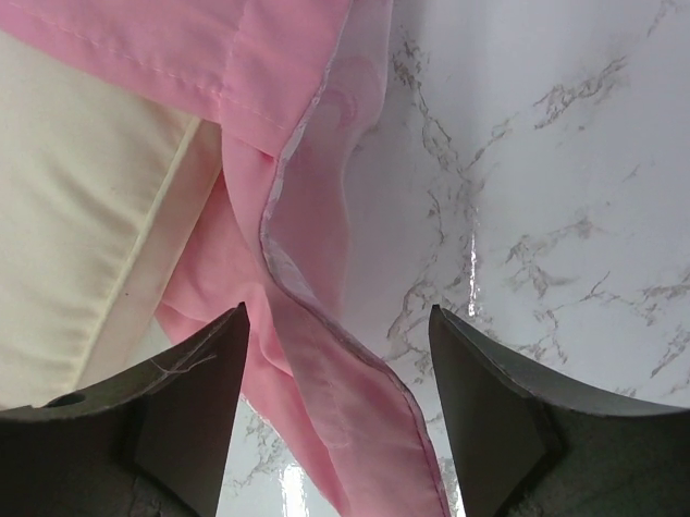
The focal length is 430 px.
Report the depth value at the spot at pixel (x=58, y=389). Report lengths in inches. Close to 6.2 inches.
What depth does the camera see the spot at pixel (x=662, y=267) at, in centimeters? Its depth is about 17.9 centimeters.
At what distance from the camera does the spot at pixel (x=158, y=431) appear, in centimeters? The spot at pixel (x=158, y=431) sits about 7.7 centimeters away.
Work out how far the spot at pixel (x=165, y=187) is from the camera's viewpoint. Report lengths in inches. Around 5.4 inches.
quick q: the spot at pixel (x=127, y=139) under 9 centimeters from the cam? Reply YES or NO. NO
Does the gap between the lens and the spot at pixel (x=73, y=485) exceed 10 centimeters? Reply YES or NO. NO
